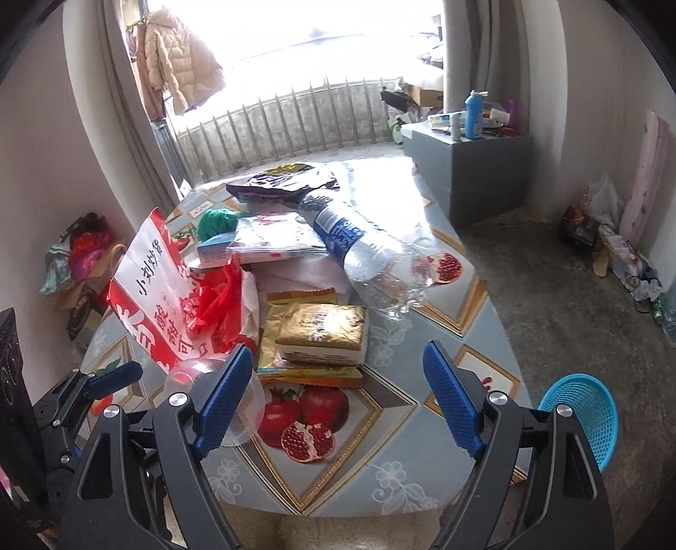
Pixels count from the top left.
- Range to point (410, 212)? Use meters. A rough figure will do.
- Somewhere near 0.37 m.
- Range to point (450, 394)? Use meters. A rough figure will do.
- Somewhere near 0.08 m.
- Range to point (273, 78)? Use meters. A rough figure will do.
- Somewhere near 1.67 m.
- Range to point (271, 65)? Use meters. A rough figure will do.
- Somewhere near 1.58 m.
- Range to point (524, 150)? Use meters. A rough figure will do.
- Somewhere near 0.86 m.
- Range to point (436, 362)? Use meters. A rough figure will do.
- Somewhere near 0.10 m.
